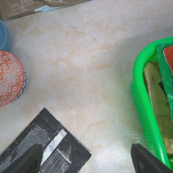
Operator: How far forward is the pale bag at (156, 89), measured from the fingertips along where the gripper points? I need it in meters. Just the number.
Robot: 0.118
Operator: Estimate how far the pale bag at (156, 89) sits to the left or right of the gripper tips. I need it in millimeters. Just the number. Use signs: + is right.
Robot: +151
